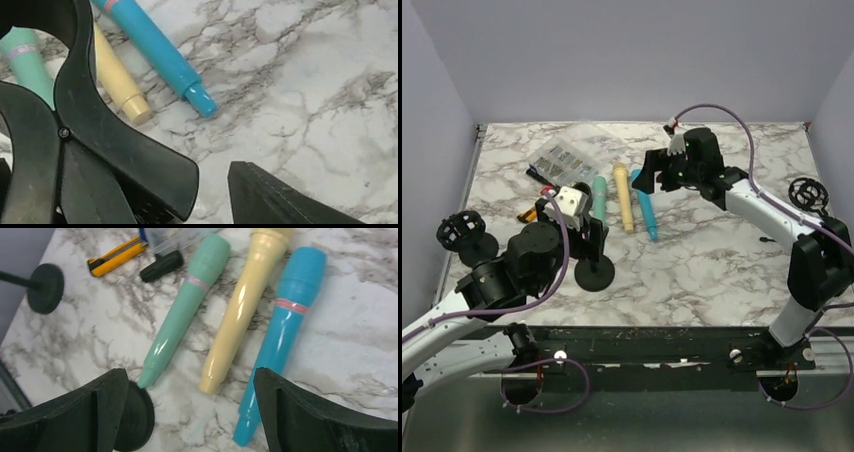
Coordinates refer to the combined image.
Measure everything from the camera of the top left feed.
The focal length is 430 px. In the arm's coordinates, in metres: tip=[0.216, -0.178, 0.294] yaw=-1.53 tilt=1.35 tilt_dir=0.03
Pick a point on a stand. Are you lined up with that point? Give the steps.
Stand: at (67, 174)
Where the gripper would land if lowered vertically: (122, 173)
Error right in the image ~ -0.015 m
Error up in the image ~ -0.015 m
Image right, in the arm's axes = (cos(yaw), sin(yaw)) = (cos(-1.53), sin(-1.53)) = (0.041, -0.999)
Image up, in the arm's axes = (-sin(yaw), cos(yaw)) = (0.999, 0.041)
Move = error right * image right + error up * image up = -0.015 * (0.041, -0.999) + (-0.015) * (0.999, 0.041) = (-0.016, 0.014) m
Goal = tip + move = (0.216, -0.178) + (-0.016, 0.014) = (0.200, -0.164) m
Distance to move = sqrt((-0.016)**2 + 0.014**2) = 0.021 m
Lined up (within 0.02 m)? 0.021 >= 0.02, so no
